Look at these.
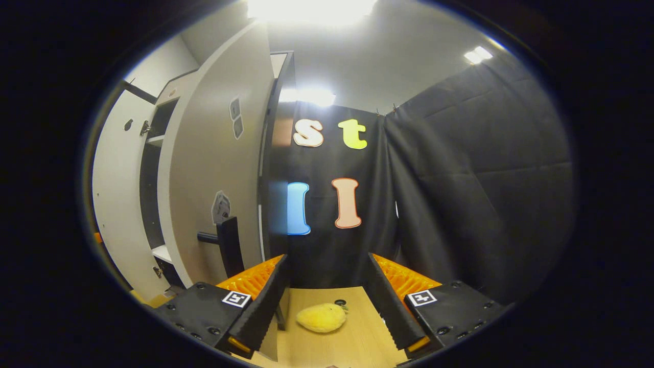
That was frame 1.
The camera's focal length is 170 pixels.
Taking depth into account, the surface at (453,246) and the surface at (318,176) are 80.3 cm apart.
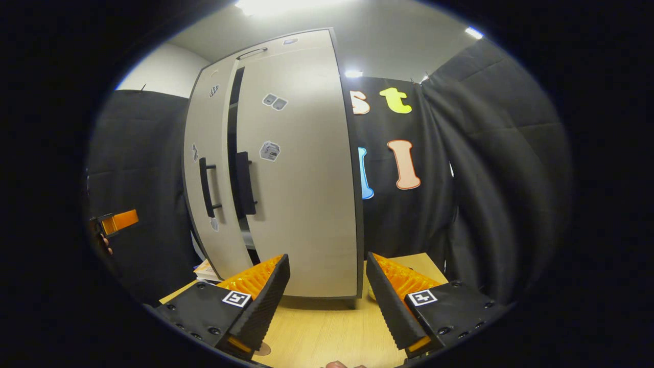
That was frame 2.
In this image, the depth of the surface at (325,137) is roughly 31.2 cm.
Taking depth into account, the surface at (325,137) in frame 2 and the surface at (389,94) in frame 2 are 99.7 cm apart.
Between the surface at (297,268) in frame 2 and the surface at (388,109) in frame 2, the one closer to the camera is the surface at (297,268) in frame 2.
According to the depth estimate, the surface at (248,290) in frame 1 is 7.6 cm from the camera.
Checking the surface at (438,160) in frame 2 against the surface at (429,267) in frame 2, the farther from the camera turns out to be the surface at (438,160) in frame 2.
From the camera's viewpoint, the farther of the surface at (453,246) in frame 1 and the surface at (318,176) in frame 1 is the surface at (318,176) in frame 1.
